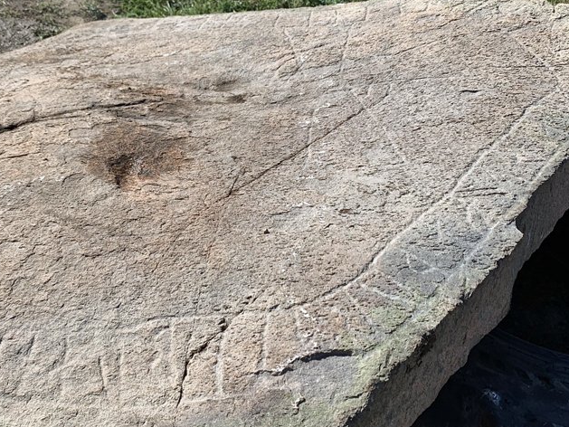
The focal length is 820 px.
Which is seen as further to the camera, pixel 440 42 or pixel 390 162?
pixel 440 42

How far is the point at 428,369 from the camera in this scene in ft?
5.55

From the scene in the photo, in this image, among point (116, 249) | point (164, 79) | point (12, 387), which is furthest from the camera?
point (164, 79)

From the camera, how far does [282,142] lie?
217 centimetres

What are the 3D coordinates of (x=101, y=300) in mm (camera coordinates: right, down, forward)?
(-376, 180, 1664)

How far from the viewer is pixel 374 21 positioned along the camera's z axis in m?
2.74

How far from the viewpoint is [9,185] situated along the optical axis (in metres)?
1.97

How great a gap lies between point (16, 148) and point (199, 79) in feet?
2.05

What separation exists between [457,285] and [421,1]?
140cm

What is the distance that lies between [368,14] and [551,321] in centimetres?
128

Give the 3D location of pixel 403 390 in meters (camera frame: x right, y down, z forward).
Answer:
(0.23, 0.35, 1.62)

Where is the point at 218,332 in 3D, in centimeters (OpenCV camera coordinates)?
(-13, 23, 160)

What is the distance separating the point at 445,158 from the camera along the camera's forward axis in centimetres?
208

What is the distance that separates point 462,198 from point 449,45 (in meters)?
0.77

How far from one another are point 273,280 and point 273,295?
44 millimetres

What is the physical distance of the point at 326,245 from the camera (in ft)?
5.93

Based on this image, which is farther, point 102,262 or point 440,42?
point 440,42

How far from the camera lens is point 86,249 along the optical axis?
179 centimetres

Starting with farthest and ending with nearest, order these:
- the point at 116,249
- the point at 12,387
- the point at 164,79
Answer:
the point at 164,79 > the point at 116,249 > the point at 12,387

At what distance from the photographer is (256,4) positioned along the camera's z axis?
4.34 meters

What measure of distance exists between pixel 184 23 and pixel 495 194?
136 cm

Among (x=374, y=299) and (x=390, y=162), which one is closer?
(x=374, y=299)

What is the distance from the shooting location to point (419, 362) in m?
1.63
